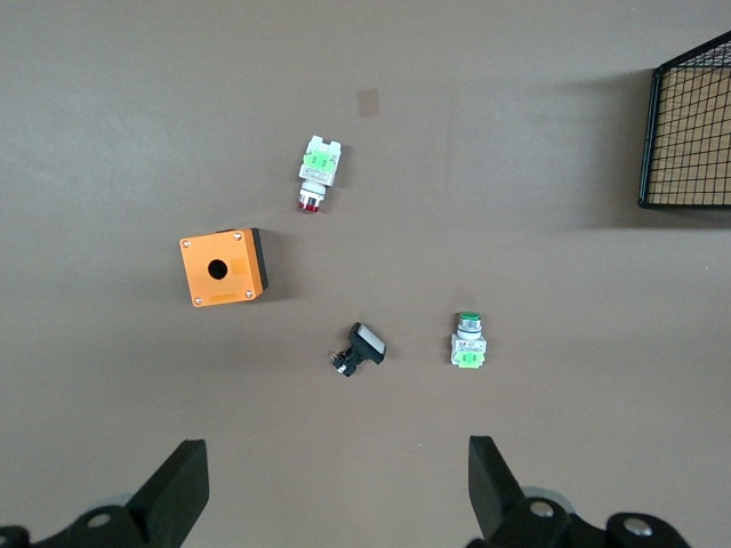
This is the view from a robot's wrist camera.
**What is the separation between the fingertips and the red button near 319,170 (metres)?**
0.38 m

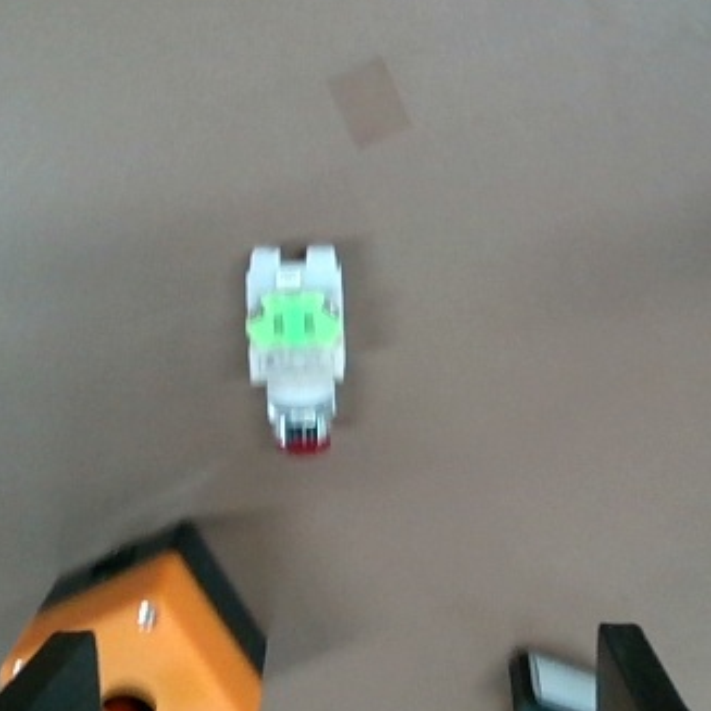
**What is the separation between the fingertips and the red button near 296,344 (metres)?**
0.18 m

